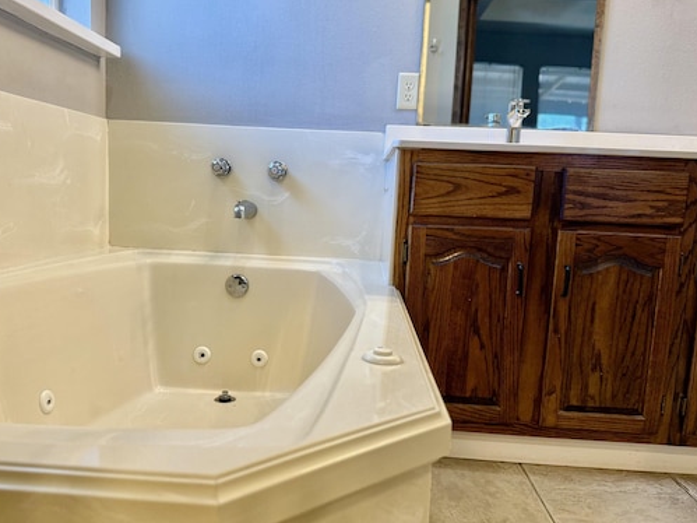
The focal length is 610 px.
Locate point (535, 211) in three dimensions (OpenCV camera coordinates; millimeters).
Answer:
(510, -134, 1702)

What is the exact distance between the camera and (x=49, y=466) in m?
0.52

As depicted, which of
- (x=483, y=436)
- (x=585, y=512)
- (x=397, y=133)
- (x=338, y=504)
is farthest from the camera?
(x=397, y=133)

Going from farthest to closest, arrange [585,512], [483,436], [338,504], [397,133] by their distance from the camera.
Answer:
[397,133]
[483,436]
[585,512]
[338,504]

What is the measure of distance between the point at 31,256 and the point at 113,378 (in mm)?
401

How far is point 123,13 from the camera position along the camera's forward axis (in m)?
2.13

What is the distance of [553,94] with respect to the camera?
6.98ft

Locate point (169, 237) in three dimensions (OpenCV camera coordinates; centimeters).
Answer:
(-65, -9, 219)

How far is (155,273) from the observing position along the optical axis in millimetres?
1910

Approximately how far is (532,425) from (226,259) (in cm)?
109

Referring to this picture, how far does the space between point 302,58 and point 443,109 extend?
522 millimetres

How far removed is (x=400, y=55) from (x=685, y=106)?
0.97m

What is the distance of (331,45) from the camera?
2138mm

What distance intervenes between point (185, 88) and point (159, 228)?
50cm

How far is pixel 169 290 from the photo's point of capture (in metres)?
1.92

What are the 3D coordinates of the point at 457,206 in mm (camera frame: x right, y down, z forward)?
(297, -150, 1696)

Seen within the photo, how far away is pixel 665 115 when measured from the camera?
2134 mm

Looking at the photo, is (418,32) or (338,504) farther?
(418,32)

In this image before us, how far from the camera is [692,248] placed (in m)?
1.71

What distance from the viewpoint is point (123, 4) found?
6.98 feet

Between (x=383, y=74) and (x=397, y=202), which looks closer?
(x=397, y=202)

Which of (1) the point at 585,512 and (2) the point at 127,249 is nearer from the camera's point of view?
(1) the point at 585,512

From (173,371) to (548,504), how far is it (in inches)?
45.0
